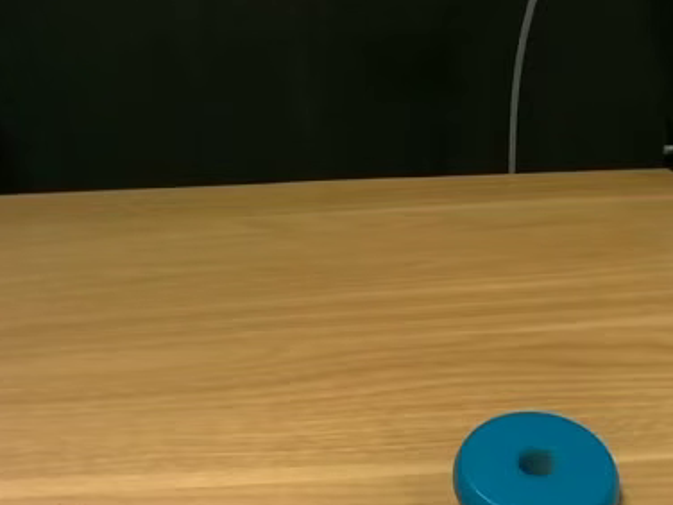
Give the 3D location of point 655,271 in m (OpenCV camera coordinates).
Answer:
(0.208, 0.012, 0.438)

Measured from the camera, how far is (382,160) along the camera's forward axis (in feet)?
2.33

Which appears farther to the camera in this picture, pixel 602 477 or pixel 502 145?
pixel 502 145

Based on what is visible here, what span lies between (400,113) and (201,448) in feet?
1.45

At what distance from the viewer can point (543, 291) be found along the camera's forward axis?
1.398ft

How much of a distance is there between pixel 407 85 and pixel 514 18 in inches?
4.53

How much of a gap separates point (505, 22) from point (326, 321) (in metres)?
0.37

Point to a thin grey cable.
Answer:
(519,52)

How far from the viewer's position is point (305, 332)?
0.41m

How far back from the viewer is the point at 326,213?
0.56 metres

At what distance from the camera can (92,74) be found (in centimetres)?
68.0

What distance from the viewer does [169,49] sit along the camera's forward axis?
66.8cm

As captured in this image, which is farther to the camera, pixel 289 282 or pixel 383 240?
pixel 383 240

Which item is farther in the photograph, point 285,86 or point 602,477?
point 285,86

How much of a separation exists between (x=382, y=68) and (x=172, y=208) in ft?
0.78

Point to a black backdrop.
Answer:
(228, 34)

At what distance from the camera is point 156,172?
2.373ft

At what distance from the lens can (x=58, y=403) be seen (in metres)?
0.37

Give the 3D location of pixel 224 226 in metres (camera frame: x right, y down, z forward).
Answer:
(-0.084, -0.019, 0.547)
